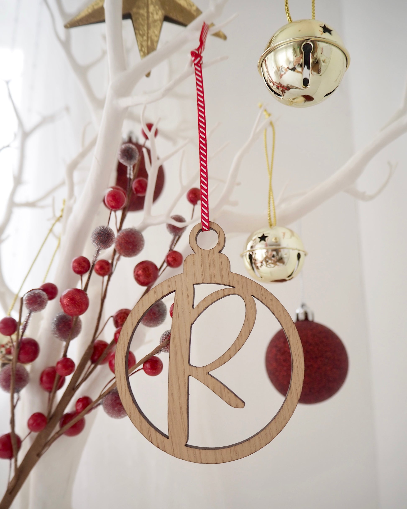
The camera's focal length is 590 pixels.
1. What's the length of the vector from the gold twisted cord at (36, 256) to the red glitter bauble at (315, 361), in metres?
0.156m.
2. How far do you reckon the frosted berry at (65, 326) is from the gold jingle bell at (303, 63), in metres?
0.152m.
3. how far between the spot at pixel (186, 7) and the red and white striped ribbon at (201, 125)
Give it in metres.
0.142m.
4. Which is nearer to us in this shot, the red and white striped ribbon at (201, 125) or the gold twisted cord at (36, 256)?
The red and white striped ribbon.
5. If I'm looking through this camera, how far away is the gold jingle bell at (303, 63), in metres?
0.222m.
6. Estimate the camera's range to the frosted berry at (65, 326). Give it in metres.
0.267m.
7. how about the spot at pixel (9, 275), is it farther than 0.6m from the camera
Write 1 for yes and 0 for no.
0
